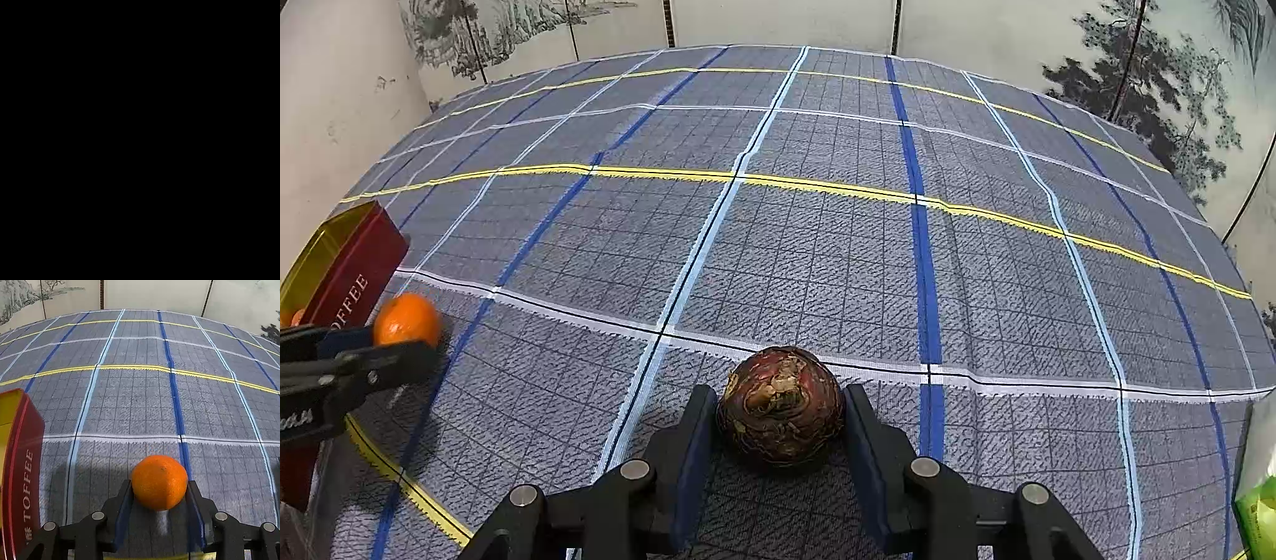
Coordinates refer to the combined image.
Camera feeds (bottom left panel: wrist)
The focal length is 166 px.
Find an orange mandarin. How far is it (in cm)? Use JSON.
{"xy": [159, 481], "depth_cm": 9.7}
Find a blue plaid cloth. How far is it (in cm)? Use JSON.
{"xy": [147, 399], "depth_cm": 18.2}
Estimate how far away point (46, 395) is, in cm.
17.0
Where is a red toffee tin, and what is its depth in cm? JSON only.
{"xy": [23, 469], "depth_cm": 9.7}
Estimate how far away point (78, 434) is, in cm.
14.9
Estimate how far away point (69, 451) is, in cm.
13.9
